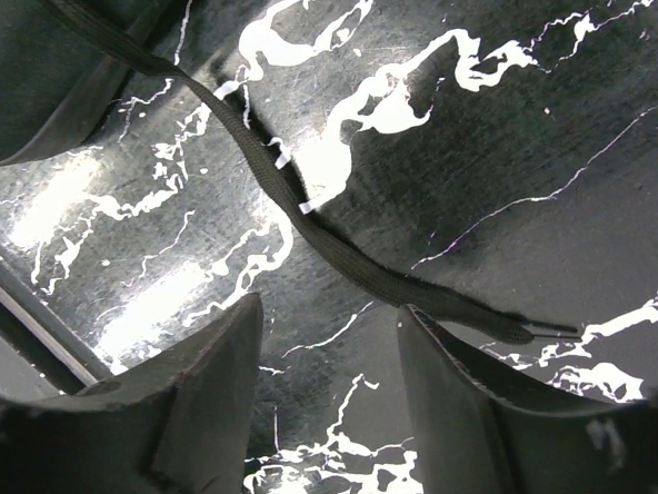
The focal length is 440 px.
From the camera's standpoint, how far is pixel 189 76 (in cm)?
16.0

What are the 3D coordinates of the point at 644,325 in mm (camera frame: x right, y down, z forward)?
(117, 29, 159)

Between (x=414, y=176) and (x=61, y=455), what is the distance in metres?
0.134

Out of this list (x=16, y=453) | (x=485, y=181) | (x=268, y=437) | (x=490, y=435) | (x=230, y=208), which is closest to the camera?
(x=16, y=453)

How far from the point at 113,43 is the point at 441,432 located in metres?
0.134

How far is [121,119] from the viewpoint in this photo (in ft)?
0.571

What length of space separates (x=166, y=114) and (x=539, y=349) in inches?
6.86

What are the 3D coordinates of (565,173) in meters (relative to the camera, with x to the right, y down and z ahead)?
(0.079, -0.025, 0.145)

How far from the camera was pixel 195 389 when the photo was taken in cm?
8.1

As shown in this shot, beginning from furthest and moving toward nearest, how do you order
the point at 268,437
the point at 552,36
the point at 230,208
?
the point at 268,437
the point at 230,208
the point at 552,36

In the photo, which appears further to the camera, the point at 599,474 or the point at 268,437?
the point at 268,437

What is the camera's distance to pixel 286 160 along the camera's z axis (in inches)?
6.51

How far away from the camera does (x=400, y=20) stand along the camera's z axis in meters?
0.138

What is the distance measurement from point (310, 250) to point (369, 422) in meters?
0.092

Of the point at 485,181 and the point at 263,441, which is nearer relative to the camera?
the point at 485,181

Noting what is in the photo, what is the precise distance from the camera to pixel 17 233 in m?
0.211

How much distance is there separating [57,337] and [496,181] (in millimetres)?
243

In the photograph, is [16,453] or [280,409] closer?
[16,453]

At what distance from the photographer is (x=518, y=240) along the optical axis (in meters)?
0.158

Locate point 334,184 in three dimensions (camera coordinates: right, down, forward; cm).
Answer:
(0.2, -2.4, 16.5)

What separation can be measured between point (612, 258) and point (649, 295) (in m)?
0.020

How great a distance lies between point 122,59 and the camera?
13.2cm

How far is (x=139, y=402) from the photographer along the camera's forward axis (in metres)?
0.064
